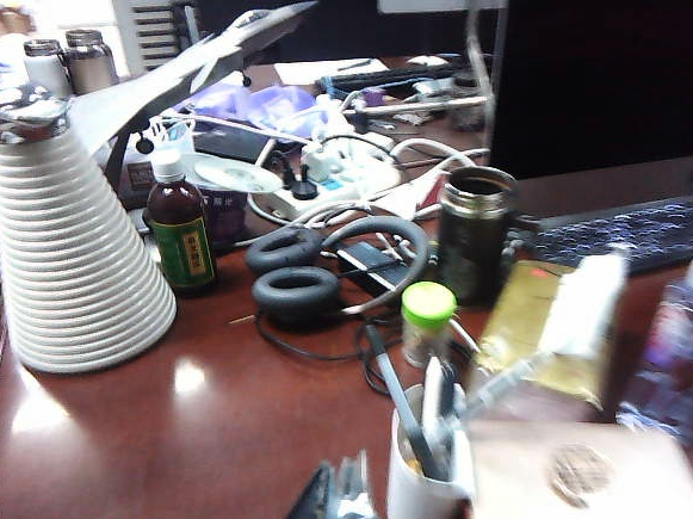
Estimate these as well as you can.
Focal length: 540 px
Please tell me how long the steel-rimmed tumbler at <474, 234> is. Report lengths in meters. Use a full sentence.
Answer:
The longest measurement of the steel-rimmed tumbler at <474, 234> is around 0.162 meters.
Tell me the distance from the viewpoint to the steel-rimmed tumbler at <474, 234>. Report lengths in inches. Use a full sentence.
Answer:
From where the picture was taken, the steel-rimmed tumbler at <474, 234> is about 23.0 inches away.
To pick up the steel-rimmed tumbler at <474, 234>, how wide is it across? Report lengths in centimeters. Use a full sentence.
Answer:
The width across the steel-rimmed tumbler at <474, 234> works out to 7.5 centimeters.
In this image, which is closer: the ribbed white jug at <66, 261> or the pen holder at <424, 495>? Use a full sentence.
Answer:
Of the pen holder at <424, 495> and the ribbed white jug at <66, 261>, the one nearer the lens is the pen holder.
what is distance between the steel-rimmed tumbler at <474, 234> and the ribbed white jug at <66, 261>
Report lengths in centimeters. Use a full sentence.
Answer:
As the crow flies, the steel-rimmed tumbler at <474, 234> to the ribbed white jug at <66, 261> is 40.7 centimeters.
